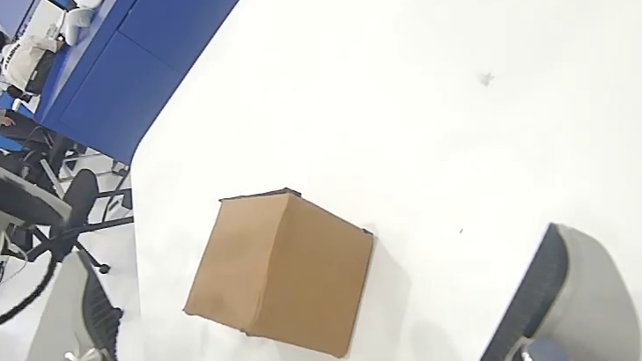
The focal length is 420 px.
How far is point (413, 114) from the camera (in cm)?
30.5
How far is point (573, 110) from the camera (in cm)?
22.4
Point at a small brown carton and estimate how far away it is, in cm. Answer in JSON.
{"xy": [280, 273], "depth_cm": 23.7}
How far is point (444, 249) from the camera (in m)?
0.246
